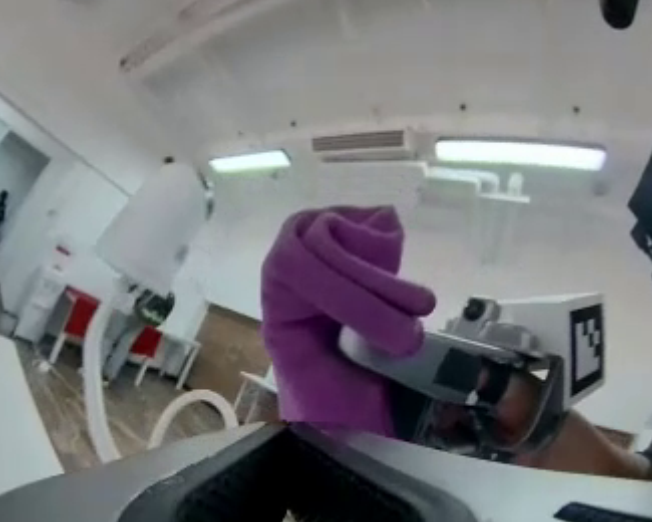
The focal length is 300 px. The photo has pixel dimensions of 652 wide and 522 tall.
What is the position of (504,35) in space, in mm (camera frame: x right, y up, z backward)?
(1366, 1658, -1833)

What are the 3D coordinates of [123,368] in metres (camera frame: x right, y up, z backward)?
(-2.794, -1.510, -3.503)

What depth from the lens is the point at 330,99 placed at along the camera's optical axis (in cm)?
299.2

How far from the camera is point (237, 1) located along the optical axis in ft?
7.06

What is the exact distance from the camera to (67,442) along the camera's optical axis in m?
1.46

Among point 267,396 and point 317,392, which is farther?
point 267,396

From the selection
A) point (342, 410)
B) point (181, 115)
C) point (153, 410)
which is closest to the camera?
point (342, 410)

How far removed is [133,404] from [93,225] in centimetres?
237.2

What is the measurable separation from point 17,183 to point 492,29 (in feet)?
21.76

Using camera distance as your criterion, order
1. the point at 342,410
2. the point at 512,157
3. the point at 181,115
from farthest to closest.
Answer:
the point at 181,115, the point at 512,157, the point at 342,410

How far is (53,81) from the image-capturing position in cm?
249.2

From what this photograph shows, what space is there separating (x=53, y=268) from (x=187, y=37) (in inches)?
122.61

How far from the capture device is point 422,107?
271.4 cm

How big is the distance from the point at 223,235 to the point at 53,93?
341.8 centimetres

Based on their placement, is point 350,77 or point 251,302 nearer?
point 350,77

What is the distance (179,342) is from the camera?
14.371ft

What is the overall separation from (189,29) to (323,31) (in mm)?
1421

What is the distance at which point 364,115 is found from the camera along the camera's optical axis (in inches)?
119.41

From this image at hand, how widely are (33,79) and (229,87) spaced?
2446mm

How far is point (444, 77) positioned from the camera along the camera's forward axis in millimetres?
2362

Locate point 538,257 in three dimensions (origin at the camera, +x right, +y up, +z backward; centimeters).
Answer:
(246.0, 4.9, -321.5)

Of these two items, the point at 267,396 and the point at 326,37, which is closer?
the point at 326,37

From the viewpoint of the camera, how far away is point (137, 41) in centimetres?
277.8
